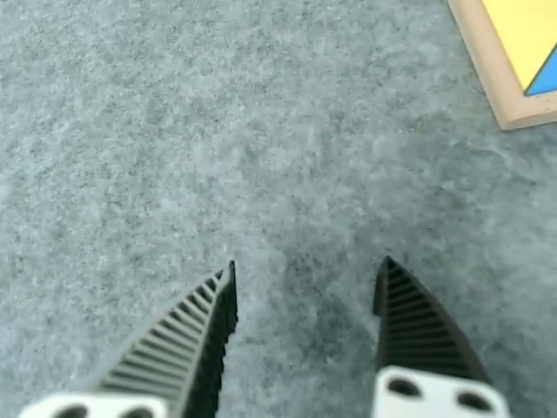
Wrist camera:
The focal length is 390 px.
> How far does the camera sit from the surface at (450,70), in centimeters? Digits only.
16.8
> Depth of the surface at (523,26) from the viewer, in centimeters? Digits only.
15.7
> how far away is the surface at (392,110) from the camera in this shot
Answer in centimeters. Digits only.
16.7
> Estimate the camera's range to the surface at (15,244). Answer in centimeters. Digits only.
18.7
